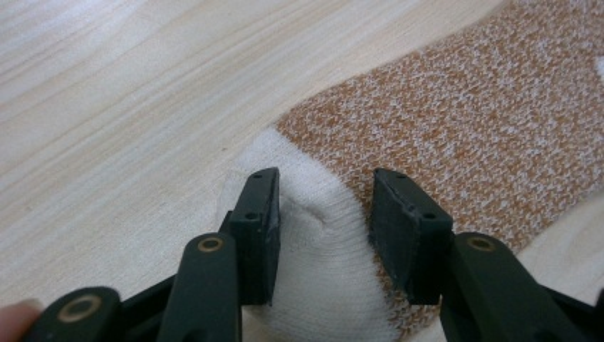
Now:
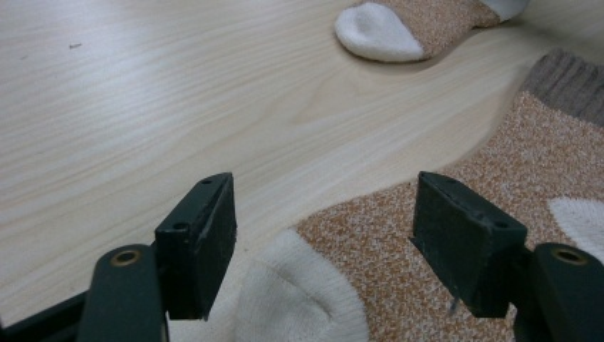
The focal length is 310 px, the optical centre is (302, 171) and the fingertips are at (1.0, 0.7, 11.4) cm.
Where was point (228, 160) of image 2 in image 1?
[191, 41]
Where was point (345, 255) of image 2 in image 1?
[338, 152]
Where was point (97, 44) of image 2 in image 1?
out of view
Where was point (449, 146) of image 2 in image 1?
[474, 1]
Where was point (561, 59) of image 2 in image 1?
out of view
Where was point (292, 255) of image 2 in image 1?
[274, 159]
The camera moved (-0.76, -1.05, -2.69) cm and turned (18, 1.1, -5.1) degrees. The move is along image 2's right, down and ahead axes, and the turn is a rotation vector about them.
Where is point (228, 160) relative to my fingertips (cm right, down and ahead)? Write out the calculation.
Match in image 1: (191, 41)
Lens distortion: small
Corrected for the turn = (191, 41) rotated by (-18, -1.1, 5.1) degrees = (200, 136)
Shift in x = 200 - 228 = -28 px
Pixels from centre = 200 - 302 = -102 px
Depth = (focal length · move right - pixels from centre · move ahead) / shift = (310 · (-0.76) - (-102) · (-2.69)) / (-28) = (-235.6 - 274.38) / (-28) = -509.98 / (-28) = 18.2 cm
Right of the camera = (x - centre x) · depth / focal length = (228 - 302) · 18.2 / 310 = -4.3 cm
Down from the camera = (y - centre y) · depth / focal length = (160 - 171) · 18.2 / 310 = -0.6 cm
Offset = (right, down, depth) - fingertips = (-4.3, -0.6, 18.2) - (1.0, 0.7, 11.4) = (-5.3, -1.3, 6.8) cm
Between the fingers? no
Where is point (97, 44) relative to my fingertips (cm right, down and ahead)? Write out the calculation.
Match in image 1: out of view, so can't triangulate
Depth ≈ 23.0 cm
Right of the camera ≈ -15.4 cm
Down from the camera ≈ -9.5 cm
Offset = (right, down, depth) - fingertips = (-15.4, -9.5, 23.0) - (1.0, 0.7, 11.4) = (-16.4, -10.2, 11.6) cm
Between the fingers? no
